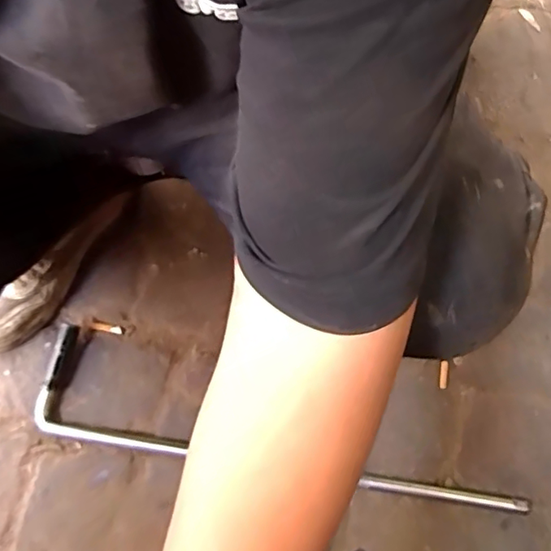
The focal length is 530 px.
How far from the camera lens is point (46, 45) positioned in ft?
0.770

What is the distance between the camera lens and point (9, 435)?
2.450 ft

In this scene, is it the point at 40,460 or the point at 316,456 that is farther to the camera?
the point at 40,460

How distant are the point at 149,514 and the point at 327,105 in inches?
25.11

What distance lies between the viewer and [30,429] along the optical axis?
2.461ft

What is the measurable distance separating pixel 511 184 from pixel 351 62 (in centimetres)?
18.8

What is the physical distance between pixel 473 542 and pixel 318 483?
474mm

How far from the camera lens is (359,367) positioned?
0.246 meters

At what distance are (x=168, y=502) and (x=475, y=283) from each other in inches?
21.54

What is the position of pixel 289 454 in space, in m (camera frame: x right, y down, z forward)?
(0.010, 0.074, 0.247)

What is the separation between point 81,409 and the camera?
0.735 m

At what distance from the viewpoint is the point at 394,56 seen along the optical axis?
0.557 ft

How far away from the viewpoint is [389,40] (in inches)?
6.55

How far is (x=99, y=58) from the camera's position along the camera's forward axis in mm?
237

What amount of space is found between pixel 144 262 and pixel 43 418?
0.208 meters

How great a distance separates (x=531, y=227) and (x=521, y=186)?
0.027m

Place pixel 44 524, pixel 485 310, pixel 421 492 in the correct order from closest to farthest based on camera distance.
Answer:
pixel 485 310 < pixel 421 492 < pixel 44 524

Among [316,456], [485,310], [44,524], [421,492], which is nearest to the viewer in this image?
[316,456]

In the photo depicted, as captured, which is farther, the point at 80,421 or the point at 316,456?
the point at 80,421

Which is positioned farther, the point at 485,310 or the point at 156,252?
the point at 156,252

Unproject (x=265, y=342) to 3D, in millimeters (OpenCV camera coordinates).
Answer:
(-1, 29, 260)

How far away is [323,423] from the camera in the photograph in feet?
0.810

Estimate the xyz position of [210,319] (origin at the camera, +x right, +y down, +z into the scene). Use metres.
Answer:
(-0.076, 0.050, 0.745)
